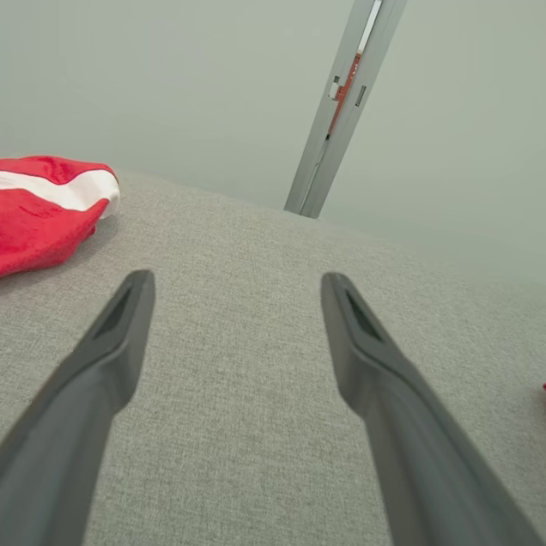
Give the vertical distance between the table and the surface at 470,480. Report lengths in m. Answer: 0.147 metres
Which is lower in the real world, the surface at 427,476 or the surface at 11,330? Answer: the surface at 11,330
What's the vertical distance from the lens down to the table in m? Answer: 0.197 metres
